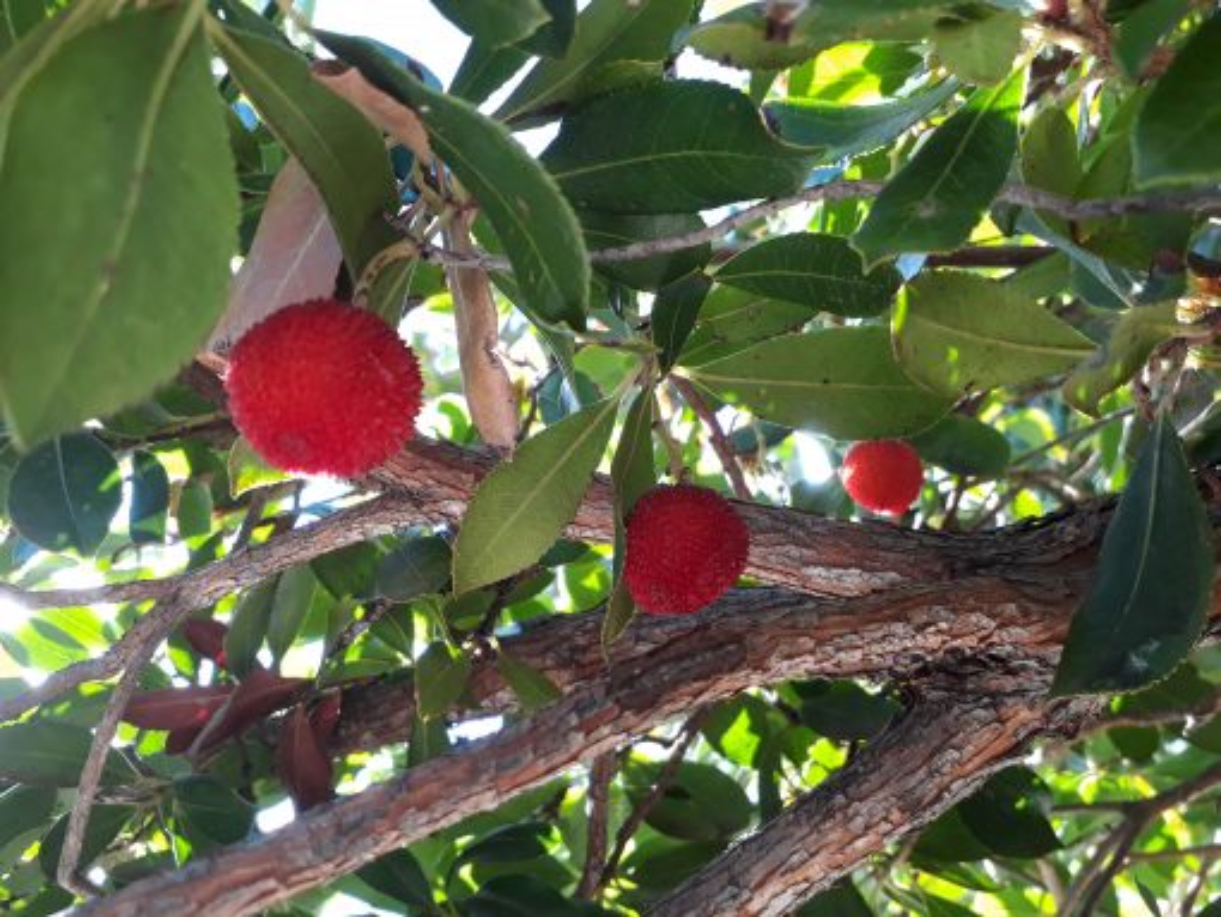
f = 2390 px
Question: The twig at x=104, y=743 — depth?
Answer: Approximately 0.418 m.

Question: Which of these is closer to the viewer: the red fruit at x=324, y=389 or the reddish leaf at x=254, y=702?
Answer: That would be the red fruit.

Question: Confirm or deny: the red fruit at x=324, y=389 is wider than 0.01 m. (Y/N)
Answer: Y

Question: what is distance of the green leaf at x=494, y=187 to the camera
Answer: Approximately 0.331 m.

